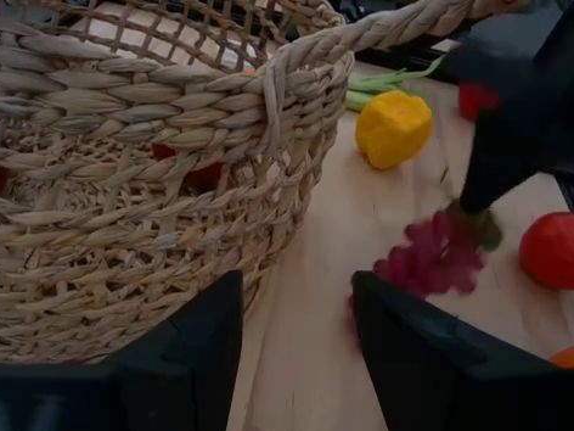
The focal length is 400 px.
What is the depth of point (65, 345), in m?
0.214
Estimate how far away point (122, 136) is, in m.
0.157
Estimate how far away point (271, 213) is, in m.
0.224
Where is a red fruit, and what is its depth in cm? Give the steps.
Location: (569, 248)
Endpoints: (569, 213), (569, 289)
Apparent size = 289 − 213 = 76 px
True size ≈ 7.2 cm
Depth = focal length × true size / apparent size = 400 × 7.2 / 76 = 37.9 cm
